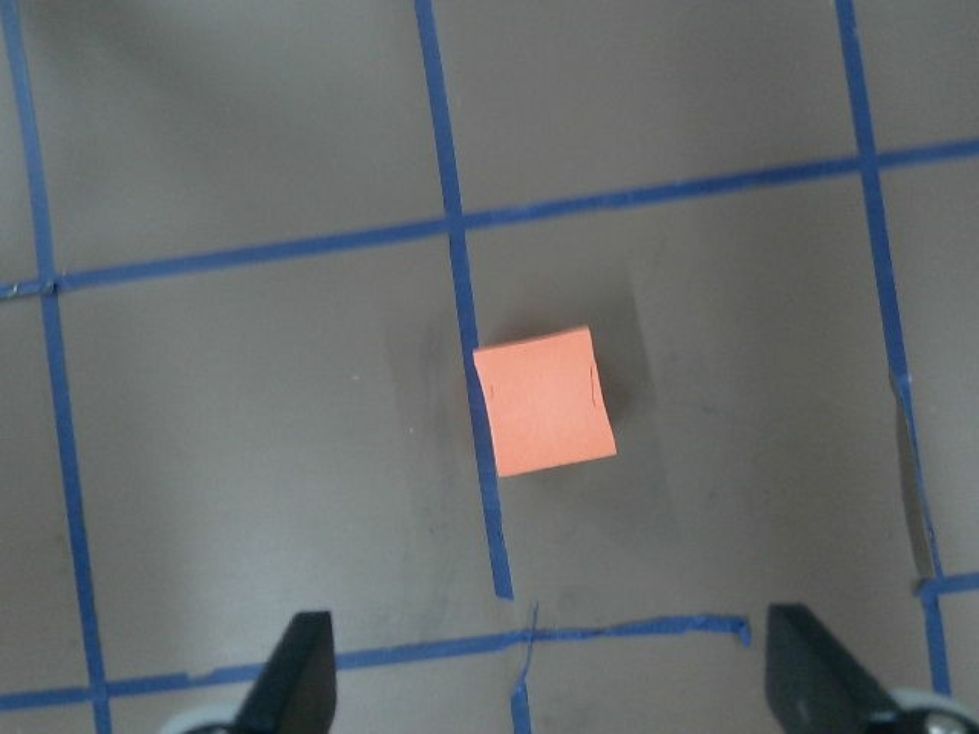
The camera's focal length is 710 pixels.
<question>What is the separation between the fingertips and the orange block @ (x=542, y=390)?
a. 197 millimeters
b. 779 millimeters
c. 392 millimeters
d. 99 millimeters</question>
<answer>a. 197 millimeters</answer>
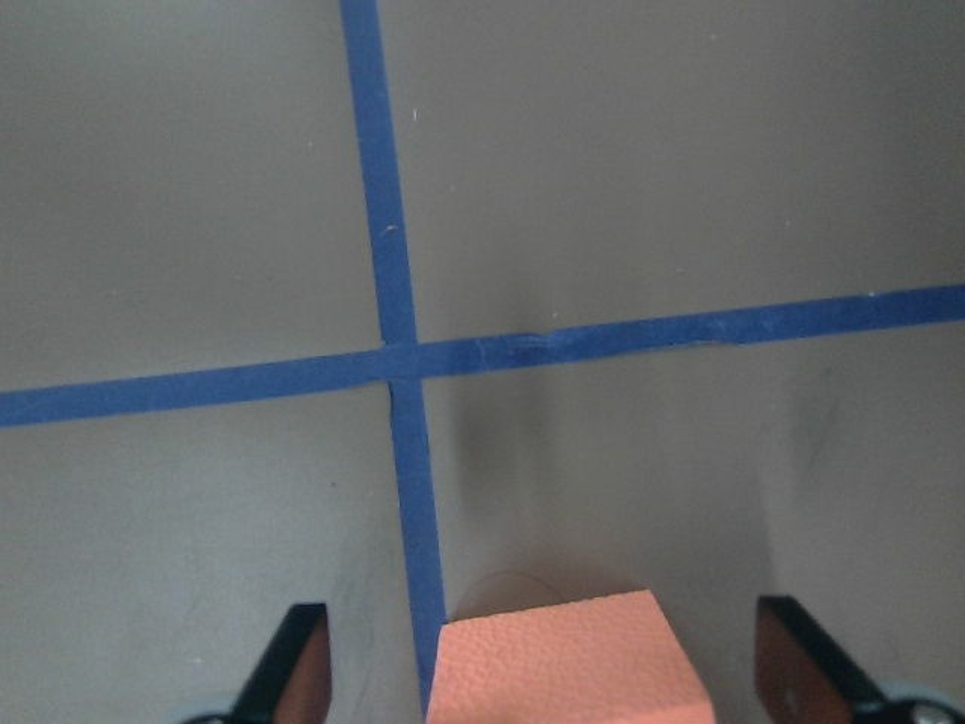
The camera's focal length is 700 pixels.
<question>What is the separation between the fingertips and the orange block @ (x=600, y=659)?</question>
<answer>18 millimeters.</answer>
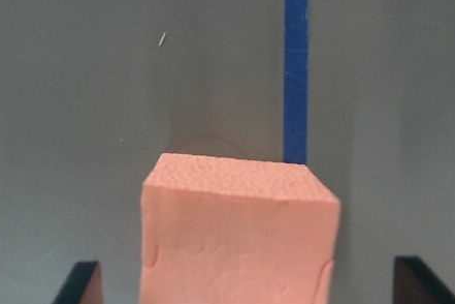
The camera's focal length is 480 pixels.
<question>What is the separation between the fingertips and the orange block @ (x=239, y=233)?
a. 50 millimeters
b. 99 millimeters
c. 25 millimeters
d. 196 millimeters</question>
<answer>c. 25 millimeters</answer>
